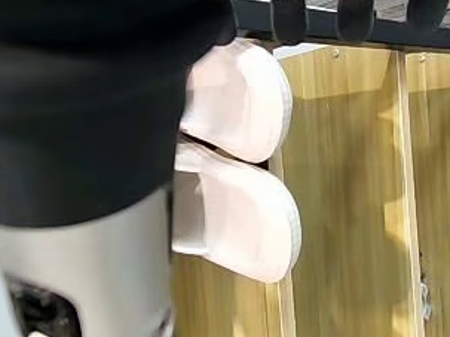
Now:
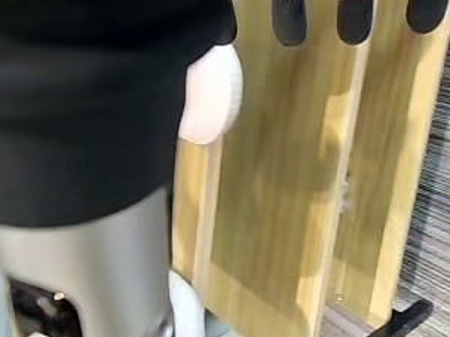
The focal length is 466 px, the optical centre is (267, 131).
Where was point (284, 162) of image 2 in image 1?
[353, 277]
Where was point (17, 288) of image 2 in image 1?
on the gripper
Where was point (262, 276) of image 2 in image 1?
out of view
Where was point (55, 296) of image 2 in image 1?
on the gripper
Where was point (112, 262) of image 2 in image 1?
on the gripper
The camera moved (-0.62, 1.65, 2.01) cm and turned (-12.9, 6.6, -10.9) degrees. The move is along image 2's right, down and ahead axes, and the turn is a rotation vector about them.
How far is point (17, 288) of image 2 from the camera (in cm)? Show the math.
In image 1: it moves with the camera, so can't triangulate
Depth ≈ 6.0 cm
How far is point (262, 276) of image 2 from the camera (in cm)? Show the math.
In image 1: out of view, so can't triangulate
Depth ≈ 58.8 cm
